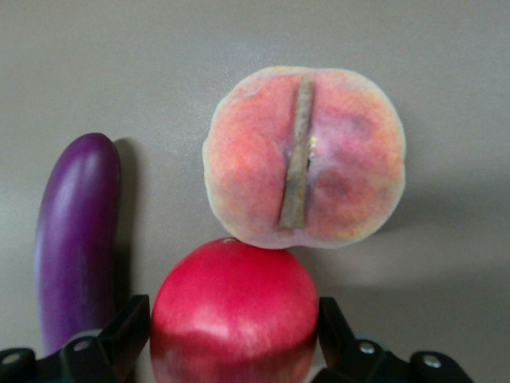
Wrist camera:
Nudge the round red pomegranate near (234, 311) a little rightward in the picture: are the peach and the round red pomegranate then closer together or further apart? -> closer together
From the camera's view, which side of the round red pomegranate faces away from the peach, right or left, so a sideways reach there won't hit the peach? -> left
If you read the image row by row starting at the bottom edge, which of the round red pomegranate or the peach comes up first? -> the round red pomegranate
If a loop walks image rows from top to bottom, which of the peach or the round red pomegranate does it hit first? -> the peach
